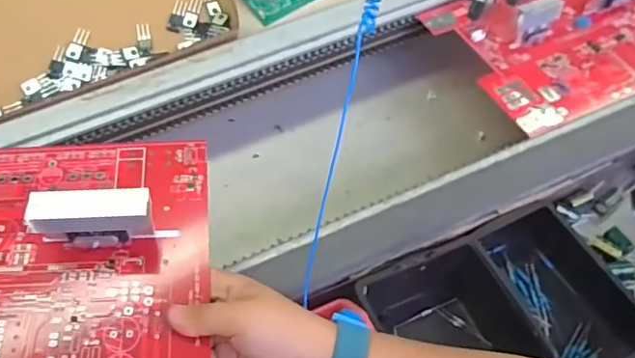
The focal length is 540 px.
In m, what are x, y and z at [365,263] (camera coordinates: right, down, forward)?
(0.040, 0.075, 0.496)

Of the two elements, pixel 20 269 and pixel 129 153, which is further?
pixel 129 153

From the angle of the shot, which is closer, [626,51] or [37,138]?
[37,138]

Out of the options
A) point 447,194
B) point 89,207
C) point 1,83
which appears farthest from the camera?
point 1,83

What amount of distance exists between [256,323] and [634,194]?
1.566 feet

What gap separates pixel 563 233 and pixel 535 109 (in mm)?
134

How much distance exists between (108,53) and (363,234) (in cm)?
35.6

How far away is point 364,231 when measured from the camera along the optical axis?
1.674 ft

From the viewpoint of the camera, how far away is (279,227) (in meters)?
0.654

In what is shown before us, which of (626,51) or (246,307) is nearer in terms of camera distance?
(246,307)

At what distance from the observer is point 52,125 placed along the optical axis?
1.804 ft

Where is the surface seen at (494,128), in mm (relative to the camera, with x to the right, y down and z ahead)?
(219, -63, 736)

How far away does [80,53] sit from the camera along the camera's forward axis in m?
0.594

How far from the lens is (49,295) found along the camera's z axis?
337 mm

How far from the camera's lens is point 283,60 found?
62.5 cm

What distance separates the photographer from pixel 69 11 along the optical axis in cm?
67.6

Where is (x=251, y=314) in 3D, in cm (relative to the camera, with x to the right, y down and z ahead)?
(-4.0, 8.1, 32.6)

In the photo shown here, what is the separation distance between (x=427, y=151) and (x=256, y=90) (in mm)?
232

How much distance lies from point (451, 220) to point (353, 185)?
0.590 feet

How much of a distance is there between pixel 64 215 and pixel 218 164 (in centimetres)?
34.8

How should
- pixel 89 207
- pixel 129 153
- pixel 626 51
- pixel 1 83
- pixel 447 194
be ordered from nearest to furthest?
pixel 89 207 → pixel 129 153 → pixel 447 194 → pixel 1 83 → pixel 626 51

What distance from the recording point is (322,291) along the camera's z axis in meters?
0.472

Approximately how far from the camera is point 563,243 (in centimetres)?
56.8
